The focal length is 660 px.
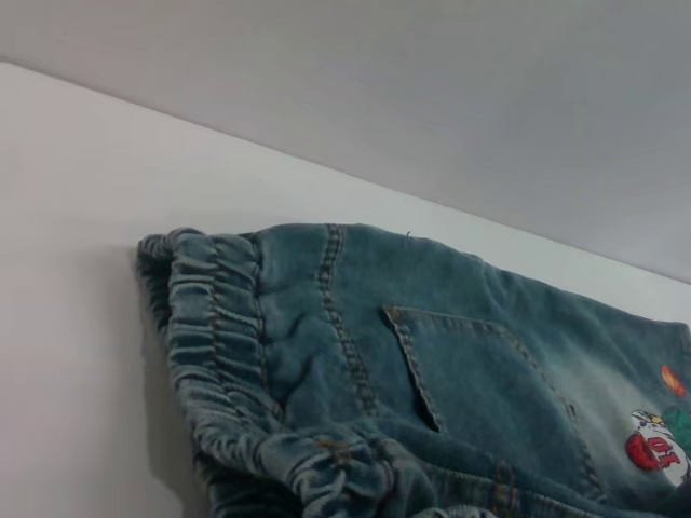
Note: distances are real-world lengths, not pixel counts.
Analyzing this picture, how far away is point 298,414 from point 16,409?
0.10m

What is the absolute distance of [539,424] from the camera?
36.8 centimetres

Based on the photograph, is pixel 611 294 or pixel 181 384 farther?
pixel 611 294

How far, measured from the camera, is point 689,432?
0.47 metres

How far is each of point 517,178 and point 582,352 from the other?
140mm

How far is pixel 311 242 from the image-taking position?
0.34 meters

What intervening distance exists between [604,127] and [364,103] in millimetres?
190

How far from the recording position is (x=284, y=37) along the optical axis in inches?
14.41

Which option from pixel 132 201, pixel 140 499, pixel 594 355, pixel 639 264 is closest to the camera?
pixel 140 499

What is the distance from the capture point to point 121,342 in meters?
0.27

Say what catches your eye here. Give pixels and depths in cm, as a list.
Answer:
- waist (226, 356): 26.3 cm

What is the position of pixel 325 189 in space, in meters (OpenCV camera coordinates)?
(-0.009, -0.049, 0.436)

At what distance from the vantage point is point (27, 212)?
0.28 metres

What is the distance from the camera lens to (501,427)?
34.8 cm

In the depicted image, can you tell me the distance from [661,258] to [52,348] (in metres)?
0.60

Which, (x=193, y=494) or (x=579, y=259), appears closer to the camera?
(x=193, y=494)

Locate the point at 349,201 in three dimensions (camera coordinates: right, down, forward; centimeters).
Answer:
(0.7, -4.1, 44.4)

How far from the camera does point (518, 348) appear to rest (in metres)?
0.42
